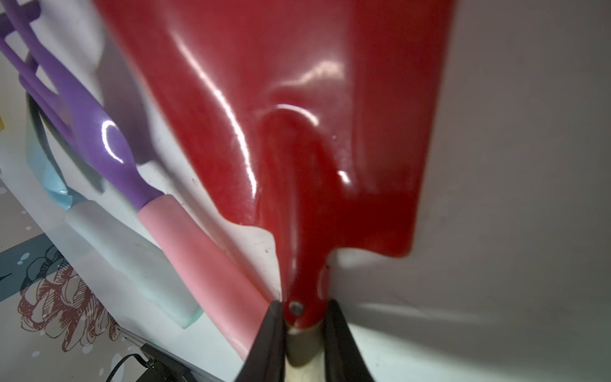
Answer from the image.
Query: Please tell me the depth of the surface at (505, 149) as seen from the camera. Tell me briefly.
Result: It's 44 mm away.
Query: Tell me how far into the scene the surface at (122, 169) sits, measured from the camera. Tell me briefly.
Result: Somewhere near 92 mm.
Query: Guess how far the surface at (95, 187) is from the lens. Tell me briefly.
Result: Approximately 177 mm.
